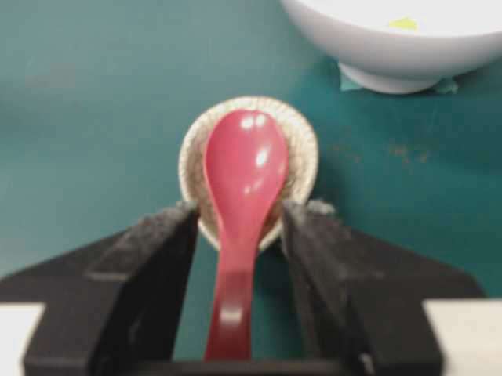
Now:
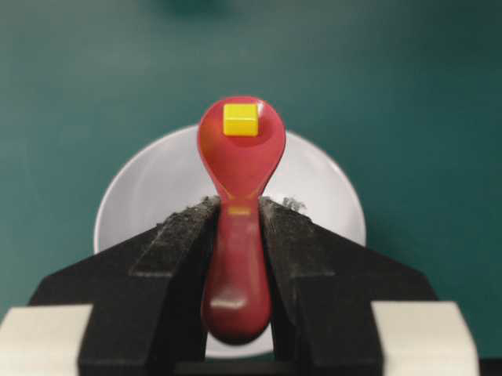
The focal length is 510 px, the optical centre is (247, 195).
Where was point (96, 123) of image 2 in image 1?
out of view
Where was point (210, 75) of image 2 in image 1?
out of view
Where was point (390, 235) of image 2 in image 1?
out of view
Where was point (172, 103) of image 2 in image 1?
out of view
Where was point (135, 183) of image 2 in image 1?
out of view
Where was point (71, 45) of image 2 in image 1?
out of view
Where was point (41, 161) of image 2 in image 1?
out of view
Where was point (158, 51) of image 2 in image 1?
out of view
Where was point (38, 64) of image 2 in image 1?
out of view
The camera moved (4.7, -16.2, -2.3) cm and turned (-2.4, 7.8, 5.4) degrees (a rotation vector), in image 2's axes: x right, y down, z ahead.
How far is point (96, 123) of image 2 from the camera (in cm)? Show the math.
Same point in image 1: out of view, so can't triangulate
Depth ≈ 42.5 cm
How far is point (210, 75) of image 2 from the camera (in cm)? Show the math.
Same point in image 1: out of view, so can't triangulate
Depth ≈ 45.8 cm
